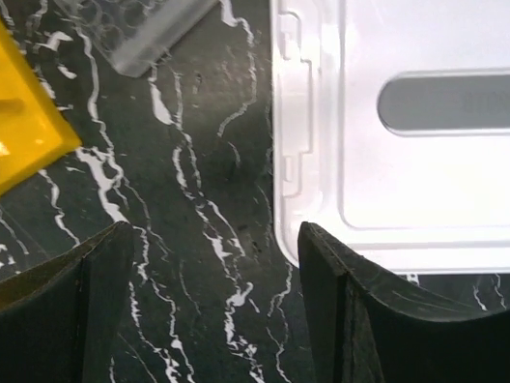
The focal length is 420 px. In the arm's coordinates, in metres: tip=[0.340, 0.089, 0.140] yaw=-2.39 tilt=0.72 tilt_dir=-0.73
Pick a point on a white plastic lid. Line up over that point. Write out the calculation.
White plastic lid: at (458, 52)
Going straight down, the gripper lands at: (236, 179)
Error right in the image ≈ 0.130 m
Error up in the image ≈ 0.077 m
Image right, in the arm's axes = (cos(yaw), sin(yaw)) = (cos(-2.39), sin(-2.39)) = (-0.731, -0.683)
Image up, in the arm's axes = (-sin(yaw), cos(yaw)) = (0.683, -0.731)
Move = error right * image right + error up * image up = 0.130 * (-0.731, -0.683) + 0.077 * (0.683, -0.731) = (-0.042, -0.145) m
Target = tip + move = (0.340, 0.089) + (-0.042, -0.145) = (0.298, -0.056) m
Distance to move = sqrt((-0.042)^2 + (-0.145)^2) = 0.151 m
Lined up to begin with (within 0.02 m)? 0.151 >= 0.02, so no
